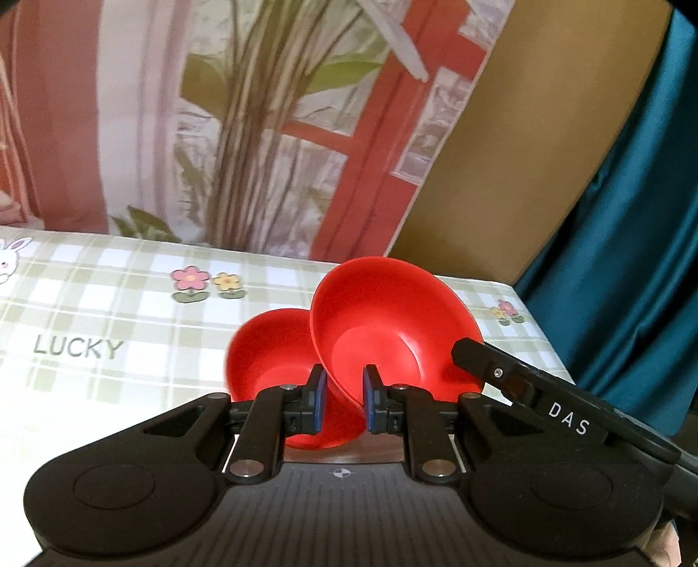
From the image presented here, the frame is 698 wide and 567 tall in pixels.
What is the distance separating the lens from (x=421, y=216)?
1.418 ft

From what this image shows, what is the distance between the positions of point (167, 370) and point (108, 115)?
25.2cm

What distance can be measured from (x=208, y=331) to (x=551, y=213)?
0.512 meters

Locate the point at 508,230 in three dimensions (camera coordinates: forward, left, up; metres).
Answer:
(0.457, -0.252, 0.096)

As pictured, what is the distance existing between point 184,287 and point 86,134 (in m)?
0.202

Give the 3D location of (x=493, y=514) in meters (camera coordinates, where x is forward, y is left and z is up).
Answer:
(0.043, -0.026, -0.038)

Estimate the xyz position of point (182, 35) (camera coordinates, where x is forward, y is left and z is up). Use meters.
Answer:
(0.189, 0.140, 0.222)

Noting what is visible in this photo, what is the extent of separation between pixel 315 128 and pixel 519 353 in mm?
382

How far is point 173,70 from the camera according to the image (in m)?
0.214

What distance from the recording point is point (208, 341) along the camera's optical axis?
262 mm

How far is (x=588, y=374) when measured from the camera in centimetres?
46.2

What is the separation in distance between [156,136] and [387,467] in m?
0.340

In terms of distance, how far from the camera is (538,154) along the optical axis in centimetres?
36.1

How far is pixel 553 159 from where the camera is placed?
14.54 inches

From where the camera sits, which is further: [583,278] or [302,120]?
[583,278]

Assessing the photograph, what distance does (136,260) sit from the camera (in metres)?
0.295

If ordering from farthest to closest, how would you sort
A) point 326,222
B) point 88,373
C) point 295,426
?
point 326,222 → point 88,373 → point 295,426

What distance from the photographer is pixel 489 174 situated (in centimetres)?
38.1

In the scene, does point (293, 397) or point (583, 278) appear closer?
point (293, 397)

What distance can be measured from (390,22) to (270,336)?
0.978ft

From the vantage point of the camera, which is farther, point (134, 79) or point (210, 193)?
point (210, 193)

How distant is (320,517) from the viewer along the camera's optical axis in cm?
4.6

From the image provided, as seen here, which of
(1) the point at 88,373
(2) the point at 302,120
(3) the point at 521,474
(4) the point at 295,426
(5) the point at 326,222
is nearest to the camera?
(3) the point at 521,474
